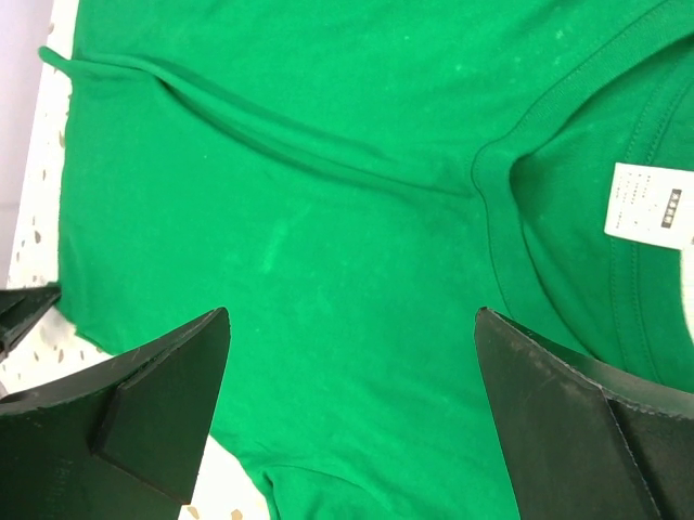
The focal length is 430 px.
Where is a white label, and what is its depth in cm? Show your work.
Location: (652, 199)
Opposite edges: (648, 243), (656, 168)
Size in the image = √((656 - 648)² + (243 - 168)²) = 75 px
Physical size ≈ 3.2 cm
Distance from the camera = focal length · physical size / size in the image = 430 · 3.2 / 75 = 18.3 cm
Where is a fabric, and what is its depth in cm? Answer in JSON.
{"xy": [319, 168], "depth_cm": 28.5}
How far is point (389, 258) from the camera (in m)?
0.254
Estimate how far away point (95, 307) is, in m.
0.459
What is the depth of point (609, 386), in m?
0.079
